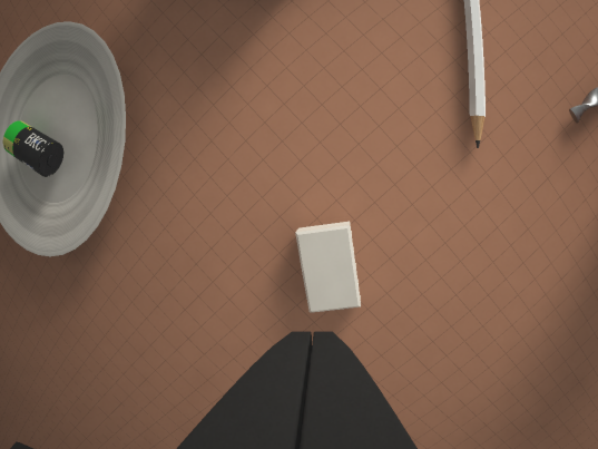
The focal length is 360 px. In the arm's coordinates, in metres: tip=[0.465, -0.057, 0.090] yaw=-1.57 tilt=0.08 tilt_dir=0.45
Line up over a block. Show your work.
Block: pixel (329, 266)
Spot straight below the gripper: (332, 250)
Offset right in the picture ≈ -0.002 m
Offset up in the picture ≈ -0.009 m
Picture right, in the arm's axes = (cos(yaw), sin(yaw)) = (cos(-1.57), sin(-1.57)) = (0.001, -1.000)
Picture up, in the arm's axes = (-sin(yaw), cos(yaw)) = (1.000, 0.001)
Move = offset right * picture right + offset up * picture up = -0.002 * (0.001, -1.000) + (-0.009) * (1.000, 0.001) = (-0.009, 0.002) m
New position = tip + move = (0.465, -0.057) + (-0.009, 0.002) = (0.456, -0.055) m
Length of the move = sqrt((-0.009)^2 + 0.002^2) = 0.009 m
Lined up already (within 0.02 m)? 0.009 < 0.02, so yes
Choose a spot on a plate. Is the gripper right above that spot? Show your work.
Plate: pixel (72, 111)
Spot straight below the gripper: (332, 250)
Offset right in the picture ≈ -0.186 m
Offset up in the picture ≈ 0.092 m
Picture right, in the arm's axes = (cos(yaw), sin(yaw)) = (cos(-1.57), sin(-1.57)) = (0.001, -1.000)
Picture up, in the arm's axes = (-sin(yaw), cos(yaw)) = (1.000, 0.001)
Move = offset right * picture right + offset up * picture up = -0.186 * (0.001, -1.000) + 0.092 * (1.000, 0.001) = (0.092, 0.186) m
New position = tip + move = (0.465, -0.057) + (0.092, 0.186) = (0.557, 0.129) m
Length of the move = sqrt(0.092^2 + 0.186^2) = 0.208 m
Lined up (within 0.02 m)? 0.208 >= 0.02, so no
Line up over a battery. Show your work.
Battery: pixel (33, 148)
Spot straight below the gripper: (332, 250)
Offset right in the picture ≈ -0.203 m
Offset up in the picture ≈ 0.067 m
Picture right, in the arm's axes = (cos(yaw), sin(yaw)) = (cos(-1.57), sin(-1.57)) = (0.001, -1.000)
Picture up, in the arm's axes = (-sin(yaw), cos(yaw)) = (1.000, 0.001)
Move = offset right * picture right + offset up * picture up = -0.203 * (0.001, -1.000) + 0.067 * (1.000, 0.001) = (0.067, 0.203) m
New position = tip + move = (0.465, -0.057) + (0.067, 0.203) = (0.532, 0.146) m
Length of the move = sqrt(0.067^2 + 0.203^2) = 0.214 m
Lined up already (within 0.02 m)? 0.214 >= 0.02, so no
